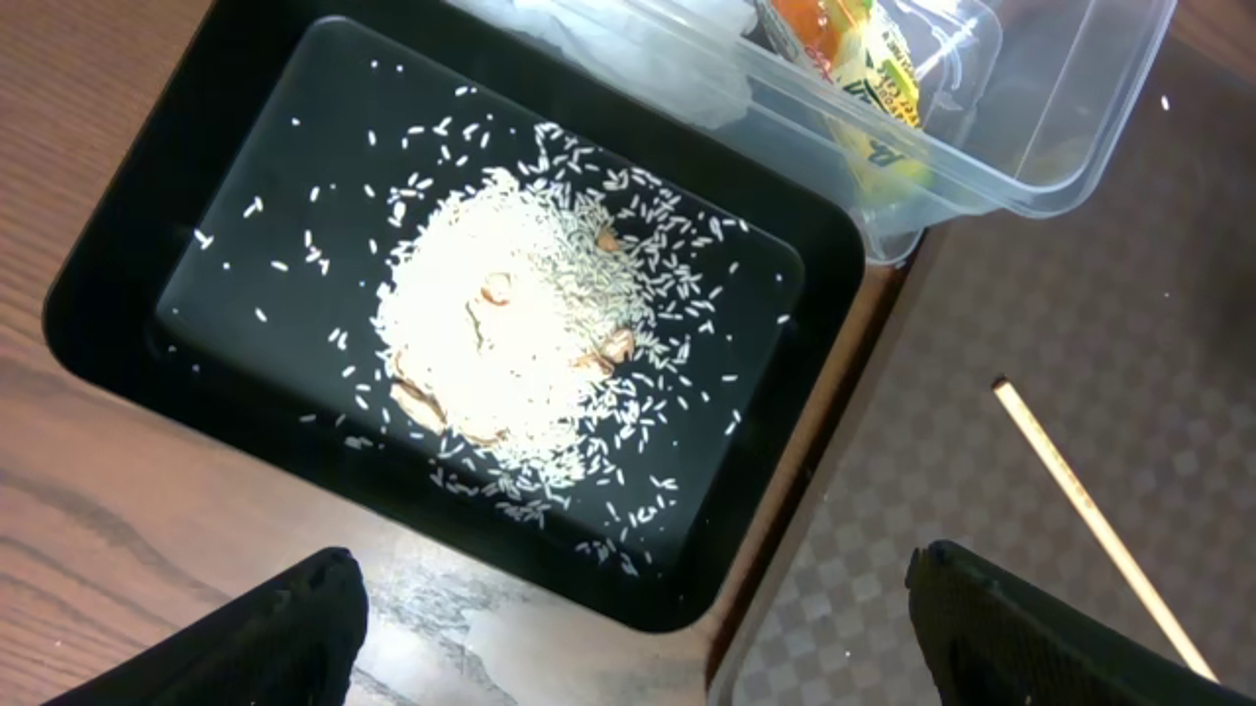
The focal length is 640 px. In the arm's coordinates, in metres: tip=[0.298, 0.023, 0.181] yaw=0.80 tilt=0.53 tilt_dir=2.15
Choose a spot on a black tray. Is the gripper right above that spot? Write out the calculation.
Black tray: at (177, 255)
Where the gripper would land: (575, 454)
Offset right in the image: about -0.169 m
Offset up in the image: about 0.083 m
Image right, in the arm's axes = (cos(yaw), sin(yaw)) = (cos(0.80), sin(0.80)) = (0.697, 0.717)
Image up, in the arm's axes = (-sin(yaw), cos(yaw)) = (-0.717, 0.697)
Move = offset right * image right + offset up * image up = -0.169 * (0.697, 0.717) + 0.083 * (-0.717, 0.697) = (-0.177, -0.063) m
Goal = tip + move = (0.298, 0.023) + (-0.177, -0.063) = (0.121, -0.040) m
Distance to move = sqrt((-0.177)^2 + (-0.063)^2) = 0.188 m
Lined up (within 0.02 m)? 0.188 >= 0.02, so no
